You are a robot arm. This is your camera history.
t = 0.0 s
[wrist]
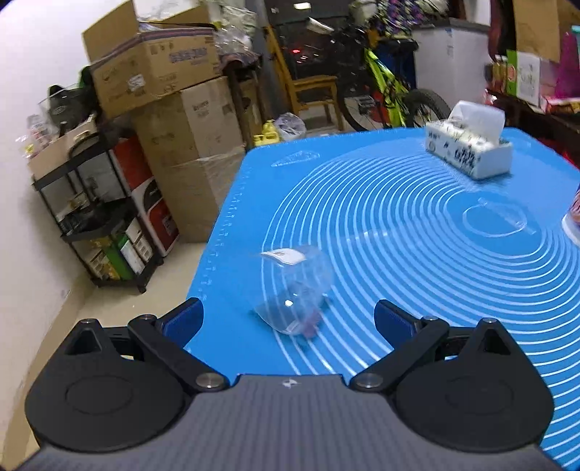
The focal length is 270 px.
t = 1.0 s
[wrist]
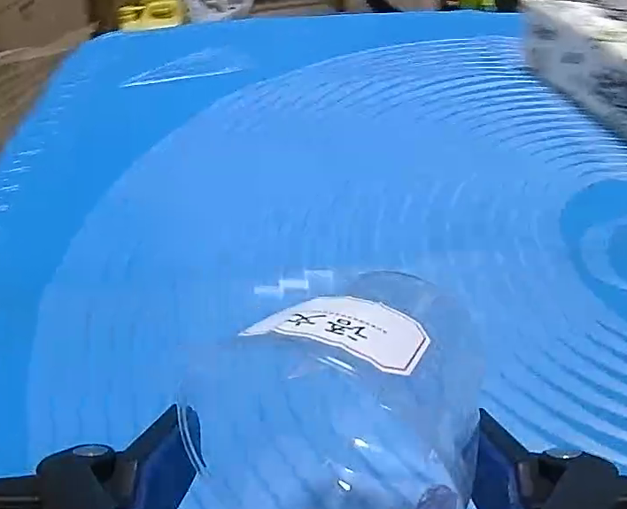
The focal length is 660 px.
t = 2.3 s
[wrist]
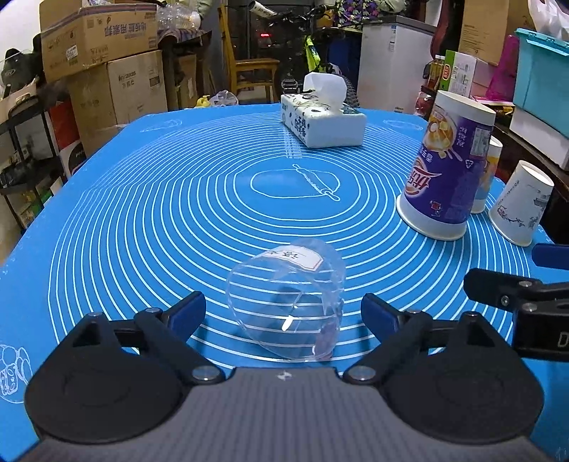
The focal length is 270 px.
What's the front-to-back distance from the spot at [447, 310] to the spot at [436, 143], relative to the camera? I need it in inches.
Approximately 0.9 in.
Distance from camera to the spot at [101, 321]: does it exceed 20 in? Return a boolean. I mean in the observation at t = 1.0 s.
False
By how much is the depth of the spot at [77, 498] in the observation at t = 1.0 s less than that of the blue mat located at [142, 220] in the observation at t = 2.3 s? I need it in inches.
5.6 in.
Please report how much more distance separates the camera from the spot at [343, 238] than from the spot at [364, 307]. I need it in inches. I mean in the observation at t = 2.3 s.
Approximately 3.0 in.
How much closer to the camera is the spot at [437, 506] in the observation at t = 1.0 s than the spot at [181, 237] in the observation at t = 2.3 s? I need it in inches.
3.6 in.
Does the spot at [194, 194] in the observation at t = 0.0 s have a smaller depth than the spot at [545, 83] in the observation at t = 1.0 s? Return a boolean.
False
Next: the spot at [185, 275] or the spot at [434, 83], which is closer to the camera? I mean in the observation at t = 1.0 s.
The spot at [185, 275].
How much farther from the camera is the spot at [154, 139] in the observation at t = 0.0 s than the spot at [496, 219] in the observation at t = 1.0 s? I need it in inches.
21.1 in.
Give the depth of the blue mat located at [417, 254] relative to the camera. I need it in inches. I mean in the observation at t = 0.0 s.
Approximately 9.1 in.
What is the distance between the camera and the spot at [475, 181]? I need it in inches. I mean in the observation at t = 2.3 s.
Approximately 7.1 in.
